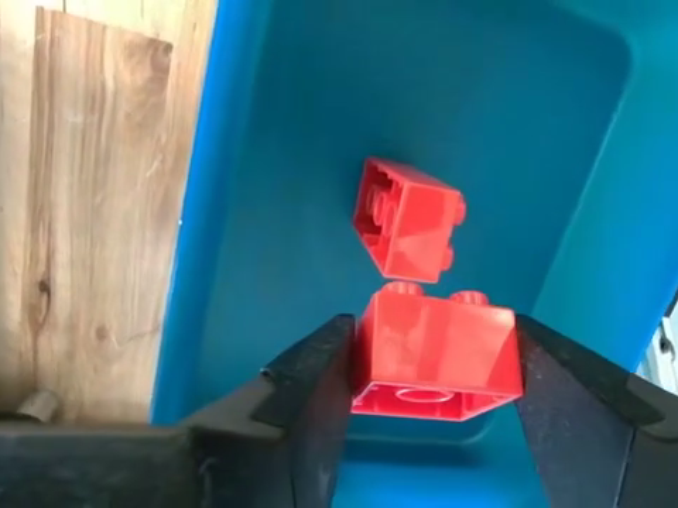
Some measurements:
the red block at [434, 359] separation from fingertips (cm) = 1.7
